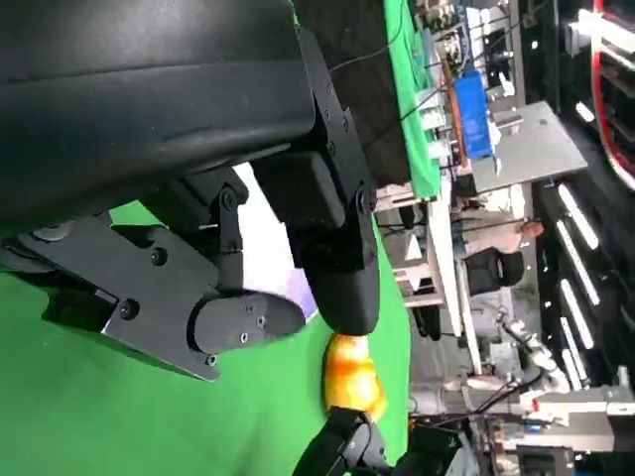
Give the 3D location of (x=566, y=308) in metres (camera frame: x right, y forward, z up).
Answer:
(3.192, 5.084, -0.917)

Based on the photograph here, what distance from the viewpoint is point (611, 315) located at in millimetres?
4715

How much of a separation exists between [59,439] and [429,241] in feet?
4.052

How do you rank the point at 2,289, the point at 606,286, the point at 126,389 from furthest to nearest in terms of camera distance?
1. the point at 606,286
2. the point at 126,389
3. the point at 2,289

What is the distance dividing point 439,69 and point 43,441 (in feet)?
4.899

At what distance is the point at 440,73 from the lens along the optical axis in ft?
4.467

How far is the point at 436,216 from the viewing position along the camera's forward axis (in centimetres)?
140.7

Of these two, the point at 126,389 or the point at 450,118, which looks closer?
the point at 126,389

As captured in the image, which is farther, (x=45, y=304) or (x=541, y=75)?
(x=541, y=75)

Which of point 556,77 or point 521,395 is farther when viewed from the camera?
point 556,77

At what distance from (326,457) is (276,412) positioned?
114 millimetres

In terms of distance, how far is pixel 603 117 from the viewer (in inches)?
196.34

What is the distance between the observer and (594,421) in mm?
4432

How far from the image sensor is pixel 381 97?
100.9cm

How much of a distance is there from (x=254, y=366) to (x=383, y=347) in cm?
36.9

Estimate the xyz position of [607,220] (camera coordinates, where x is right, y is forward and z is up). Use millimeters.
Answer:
(3518, 4773, 234)

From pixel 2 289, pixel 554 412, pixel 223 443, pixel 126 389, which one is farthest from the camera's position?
pixel 554 412

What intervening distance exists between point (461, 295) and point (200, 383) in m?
2.651

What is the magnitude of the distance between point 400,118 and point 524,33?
5.834m

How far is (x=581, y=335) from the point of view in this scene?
4.935 m

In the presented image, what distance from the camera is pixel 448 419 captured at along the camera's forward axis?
8.537 feet

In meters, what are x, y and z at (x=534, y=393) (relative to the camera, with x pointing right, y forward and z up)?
(1.286, 2.355, -0.940)

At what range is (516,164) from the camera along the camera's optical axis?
4.513 ft
